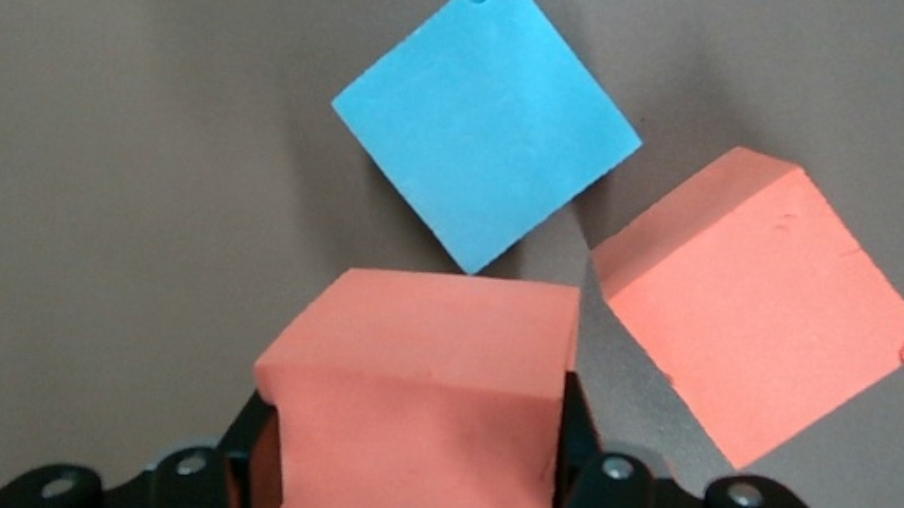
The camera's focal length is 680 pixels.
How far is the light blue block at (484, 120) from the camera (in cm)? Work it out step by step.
Actual size ≈ 6.0 cm
Edges: (415, 31), (554, 210)
Size in the image = √((554 - 415)² + (210 - 31)²) = 227 px
Depth = focal length · actual size / size in the image = 680 · 6.0 / 227 = 18.0 cm
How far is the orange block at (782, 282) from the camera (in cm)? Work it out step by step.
Actual size ≈ 5.9 cm
Edges: (666, 373), (848, 232)
Size in the image = √((848 - 666)² + (373 - 232)²) = 230 px
Depth = focal length · actual size / size in the image = 680 · 5.9 / 230 = 17.4 cm
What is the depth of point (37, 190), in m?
0.26
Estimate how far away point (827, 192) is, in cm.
23.1
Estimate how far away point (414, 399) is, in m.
0.12
